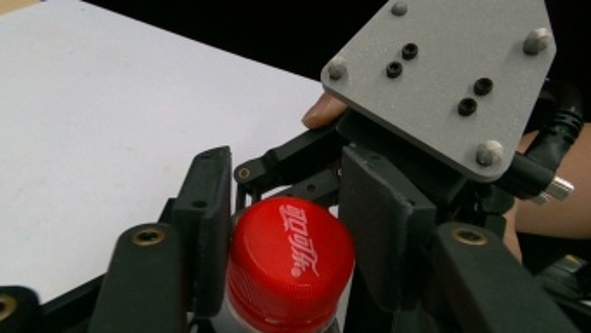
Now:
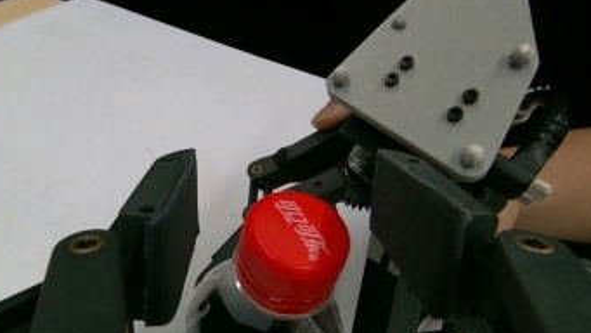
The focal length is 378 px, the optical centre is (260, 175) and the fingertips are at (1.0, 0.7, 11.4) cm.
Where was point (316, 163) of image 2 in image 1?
[307, 165]
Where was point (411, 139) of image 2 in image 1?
[419, 135]
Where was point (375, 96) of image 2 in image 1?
[376, 88]
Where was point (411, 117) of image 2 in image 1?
[417, 110]
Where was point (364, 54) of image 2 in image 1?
[362, 43]
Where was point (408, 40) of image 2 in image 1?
[410, 27]
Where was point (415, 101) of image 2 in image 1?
[421, 93]
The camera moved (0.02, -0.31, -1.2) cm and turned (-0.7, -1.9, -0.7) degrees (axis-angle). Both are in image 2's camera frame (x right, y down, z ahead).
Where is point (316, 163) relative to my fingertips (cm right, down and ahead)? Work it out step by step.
Same point in image 1: (307, 165)
Lens distortion: small
Without the rotation = (307, 165) rotated by (0.7, 1.9, 0.7) degrees = (320, 161)
Shift in x = 320 - 316 = 4 px, too small to triangulate
Depth ≈ 20.9 cm
Right of the camera = (x - centre x) · depth / focal length = (316 - 260) · 20.9 / 378 = 3.1 cm
Down from the camera = (y - centre y) · depth / focal length = (163 - 175) · 20.9 / 378 = -0.7 cm
Offset = (right, down, depth) - fingertips = (3.1, -0.7, 20.9) - (1.0, 0.7, 11.4) = (2.1, -1.4, 9.5) cm
Is that point where the fingertips would close? no
